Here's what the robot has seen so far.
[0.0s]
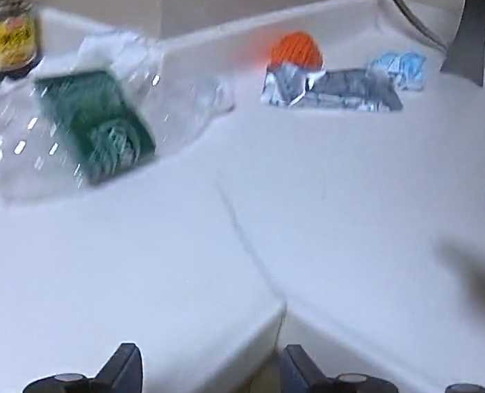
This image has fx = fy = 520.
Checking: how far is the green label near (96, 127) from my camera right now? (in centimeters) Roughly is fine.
34 centimeters.
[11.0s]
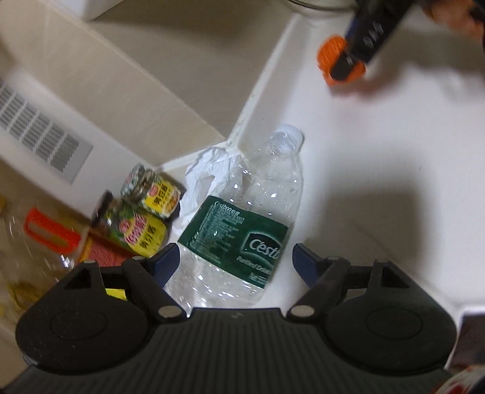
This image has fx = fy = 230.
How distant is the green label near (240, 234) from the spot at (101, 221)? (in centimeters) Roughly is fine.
23 centimeters.
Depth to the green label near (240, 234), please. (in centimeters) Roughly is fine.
18 centimeters.
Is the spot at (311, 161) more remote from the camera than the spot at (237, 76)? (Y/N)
N.
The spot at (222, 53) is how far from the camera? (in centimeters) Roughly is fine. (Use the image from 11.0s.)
25 centimeters.
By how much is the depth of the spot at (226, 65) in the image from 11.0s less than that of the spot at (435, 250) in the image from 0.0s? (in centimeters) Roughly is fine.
7 centimeters.
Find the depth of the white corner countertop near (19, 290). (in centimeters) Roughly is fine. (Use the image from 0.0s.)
26 centimeters.
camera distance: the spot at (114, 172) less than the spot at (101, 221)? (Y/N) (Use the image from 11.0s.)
N.
